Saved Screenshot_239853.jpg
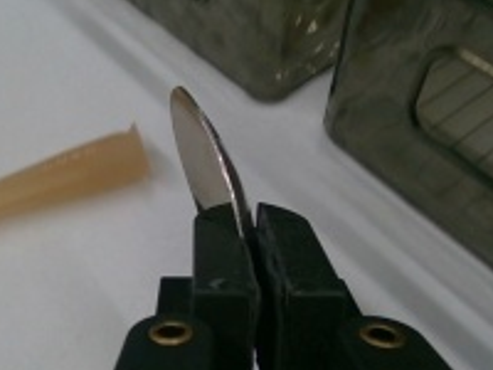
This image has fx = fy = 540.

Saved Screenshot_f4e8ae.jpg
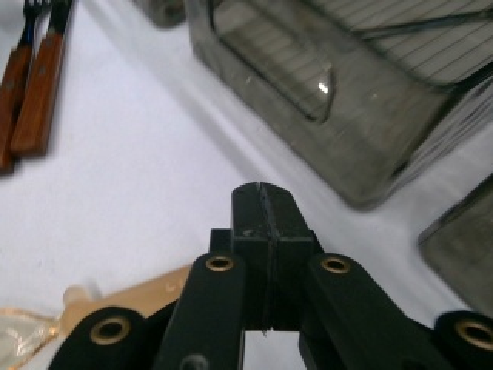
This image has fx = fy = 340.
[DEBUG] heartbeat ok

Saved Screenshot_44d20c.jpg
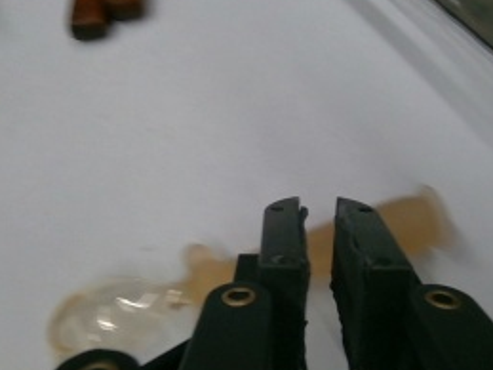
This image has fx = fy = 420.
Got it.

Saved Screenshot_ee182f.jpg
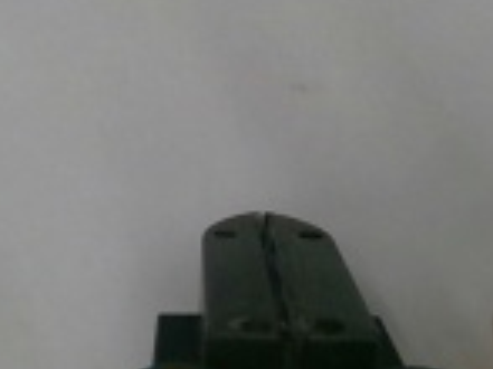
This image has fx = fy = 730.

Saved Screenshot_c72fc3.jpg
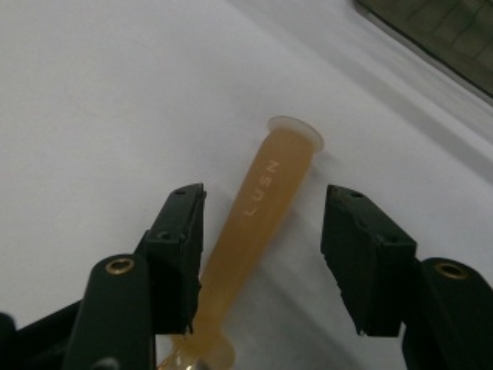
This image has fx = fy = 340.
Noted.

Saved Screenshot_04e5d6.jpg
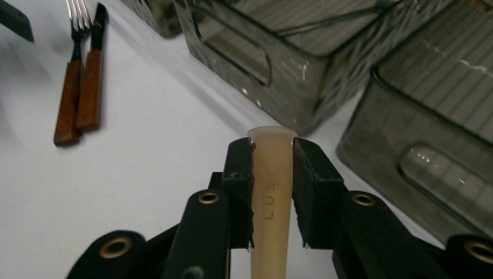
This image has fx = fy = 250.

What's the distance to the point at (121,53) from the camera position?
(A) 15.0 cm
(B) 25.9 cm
B
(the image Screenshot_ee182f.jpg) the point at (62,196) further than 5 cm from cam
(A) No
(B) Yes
B
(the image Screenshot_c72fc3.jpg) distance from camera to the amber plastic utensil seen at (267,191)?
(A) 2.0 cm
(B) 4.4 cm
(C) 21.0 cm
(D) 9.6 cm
D
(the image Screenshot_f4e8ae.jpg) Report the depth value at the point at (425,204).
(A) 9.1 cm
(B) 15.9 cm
B
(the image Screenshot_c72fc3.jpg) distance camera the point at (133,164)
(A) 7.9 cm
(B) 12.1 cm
B
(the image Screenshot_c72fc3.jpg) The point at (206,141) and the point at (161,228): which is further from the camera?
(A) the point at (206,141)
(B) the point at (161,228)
A
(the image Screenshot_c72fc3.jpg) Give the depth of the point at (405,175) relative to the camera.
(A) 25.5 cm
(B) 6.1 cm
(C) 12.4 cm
C
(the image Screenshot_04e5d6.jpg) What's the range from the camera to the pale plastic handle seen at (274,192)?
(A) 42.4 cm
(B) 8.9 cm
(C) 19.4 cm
B
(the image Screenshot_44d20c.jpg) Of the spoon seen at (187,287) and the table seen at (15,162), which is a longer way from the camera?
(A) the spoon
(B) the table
B
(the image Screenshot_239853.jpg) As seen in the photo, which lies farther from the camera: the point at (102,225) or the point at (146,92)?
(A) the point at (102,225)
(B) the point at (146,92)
B
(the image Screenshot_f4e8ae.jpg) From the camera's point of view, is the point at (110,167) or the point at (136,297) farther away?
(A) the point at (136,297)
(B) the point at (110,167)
B
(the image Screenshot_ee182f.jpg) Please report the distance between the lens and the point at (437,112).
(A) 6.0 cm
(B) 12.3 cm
B
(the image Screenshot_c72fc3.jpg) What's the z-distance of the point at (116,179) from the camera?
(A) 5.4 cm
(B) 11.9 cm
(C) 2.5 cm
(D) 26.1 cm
B
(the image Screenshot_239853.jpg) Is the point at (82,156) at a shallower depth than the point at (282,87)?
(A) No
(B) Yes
B
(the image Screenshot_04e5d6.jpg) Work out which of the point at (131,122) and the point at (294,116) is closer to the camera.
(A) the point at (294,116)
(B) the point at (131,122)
A
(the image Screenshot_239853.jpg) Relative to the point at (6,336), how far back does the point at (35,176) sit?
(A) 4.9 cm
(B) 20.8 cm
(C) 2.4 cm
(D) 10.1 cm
C
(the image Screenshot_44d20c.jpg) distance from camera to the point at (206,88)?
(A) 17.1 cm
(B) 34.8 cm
A
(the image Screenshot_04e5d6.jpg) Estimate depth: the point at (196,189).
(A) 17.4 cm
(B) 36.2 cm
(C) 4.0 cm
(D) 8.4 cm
A
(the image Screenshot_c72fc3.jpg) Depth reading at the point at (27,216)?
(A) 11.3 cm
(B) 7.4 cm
A
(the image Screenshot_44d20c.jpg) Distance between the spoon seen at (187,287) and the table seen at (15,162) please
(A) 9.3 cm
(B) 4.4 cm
A
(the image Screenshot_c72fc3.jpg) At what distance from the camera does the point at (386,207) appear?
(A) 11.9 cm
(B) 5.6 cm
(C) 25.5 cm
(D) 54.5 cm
A
